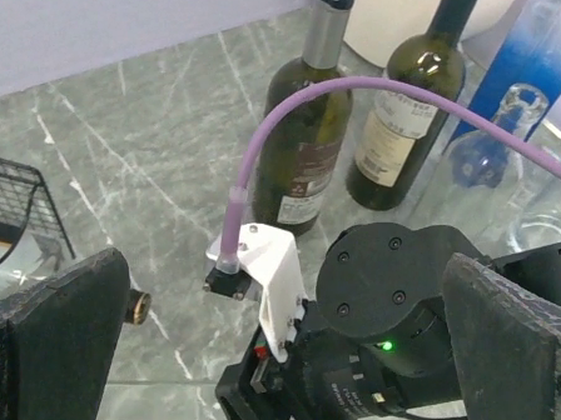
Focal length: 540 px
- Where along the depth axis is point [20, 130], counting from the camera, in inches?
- 24.8 in from the camera.
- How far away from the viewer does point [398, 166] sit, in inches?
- The depth is 21.9 in.
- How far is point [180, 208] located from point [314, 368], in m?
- Just about 0.319 m.
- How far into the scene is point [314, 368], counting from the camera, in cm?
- Roughly 32.1 cm.
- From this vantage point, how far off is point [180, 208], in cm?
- I'd say 59.7 cm.
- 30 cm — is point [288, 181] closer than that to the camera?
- No
